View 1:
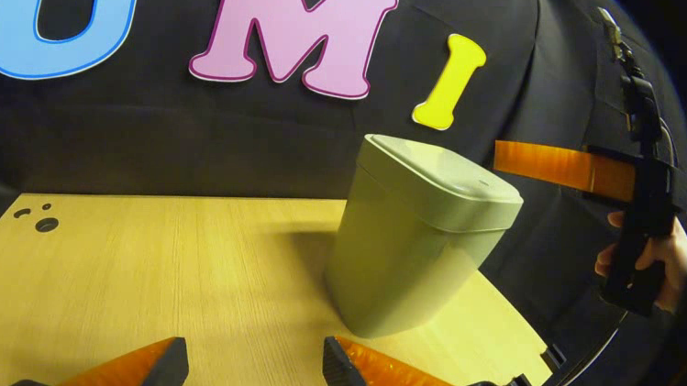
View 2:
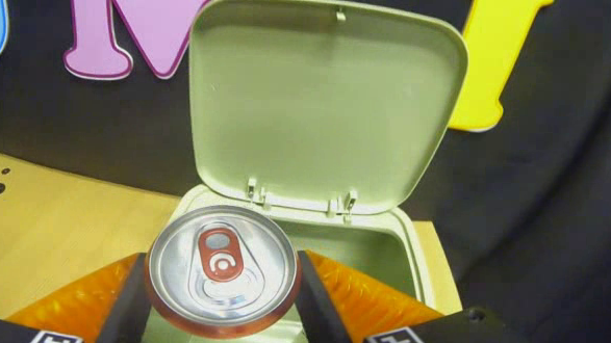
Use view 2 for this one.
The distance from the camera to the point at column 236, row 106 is 22.4 cm.
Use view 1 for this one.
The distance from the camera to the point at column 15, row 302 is 18.3 cm.
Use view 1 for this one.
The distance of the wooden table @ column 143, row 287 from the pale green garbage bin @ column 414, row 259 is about 37.9 cm.
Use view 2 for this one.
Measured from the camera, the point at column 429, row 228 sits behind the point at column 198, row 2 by 40.2 cm.
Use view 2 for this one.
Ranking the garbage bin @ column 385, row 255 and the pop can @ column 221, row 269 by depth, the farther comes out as the garbage bin.
